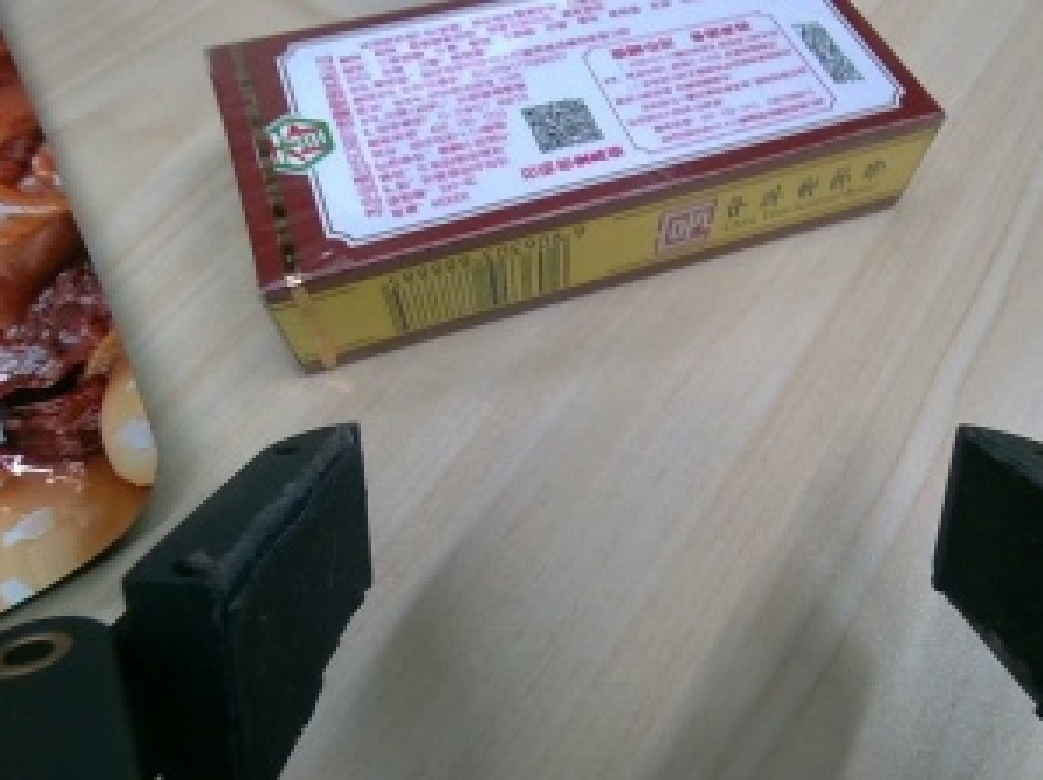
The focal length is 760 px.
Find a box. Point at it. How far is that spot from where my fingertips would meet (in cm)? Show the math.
Where the fingertips would meet: pixel (652, 470), depth ≈ 11.4 cm
Box: pixel (502, 152), depth ≈ 12.8 cm
Ahead = object depth - fingertip depth = 12.8 - 11.4 = 1.4 cm
Right of the fingertips ≈ -2.4 cm
Down from the fingertips ≈ -5.3 cm
Straight-line distance = √(ahead² + right² + down²) = √(1.4² + (-2.4)² + (-5.3)²) = 6.0 cm
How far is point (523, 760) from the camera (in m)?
0.109
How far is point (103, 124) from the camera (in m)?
0.160
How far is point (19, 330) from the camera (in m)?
0.127
